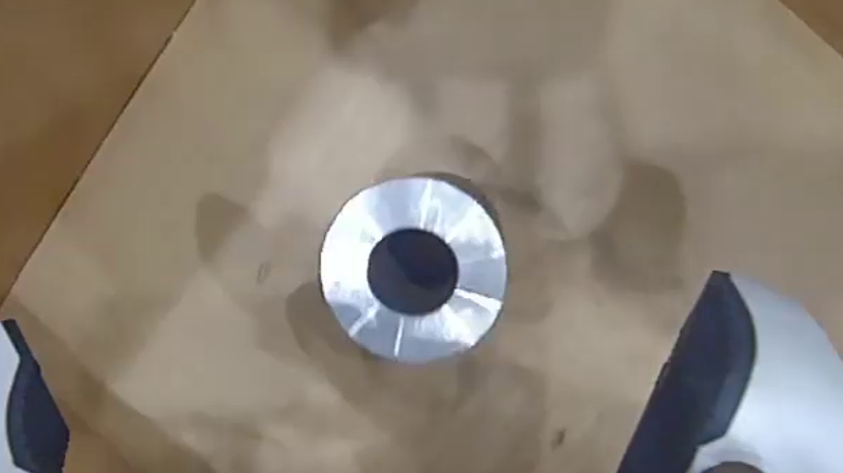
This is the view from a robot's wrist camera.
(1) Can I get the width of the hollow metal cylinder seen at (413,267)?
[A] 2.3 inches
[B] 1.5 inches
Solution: [B]
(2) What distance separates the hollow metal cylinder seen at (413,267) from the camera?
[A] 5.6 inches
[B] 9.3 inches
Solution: [A]
